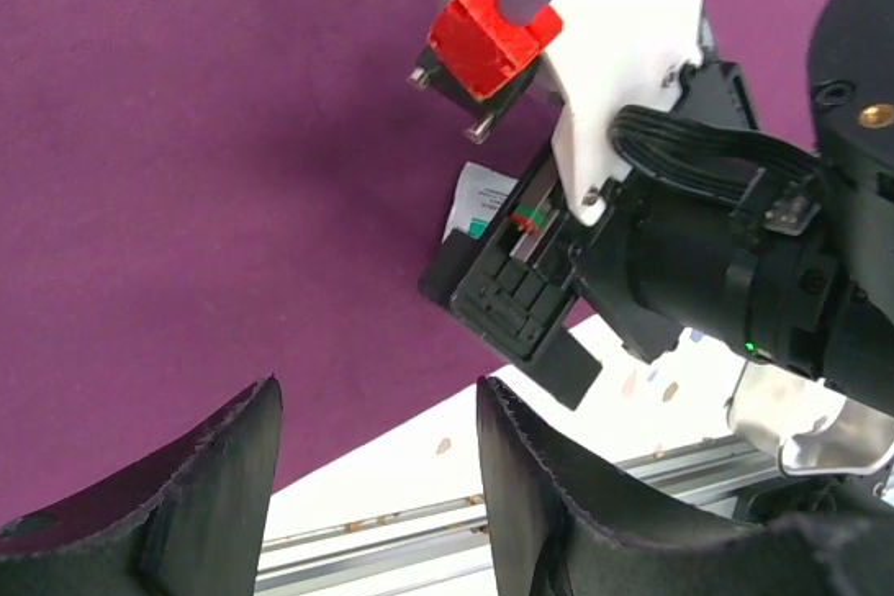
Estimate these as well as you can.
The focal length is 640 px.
> Where's the maroon cloth located at [169, 172] relative to the claw, left or right?
Left.
> Along the approach direction, how far is the maroon cloth located at [169, 172] past the fingertips? A rough figure will do. Say it as you would aloud.
Ten centimetres.
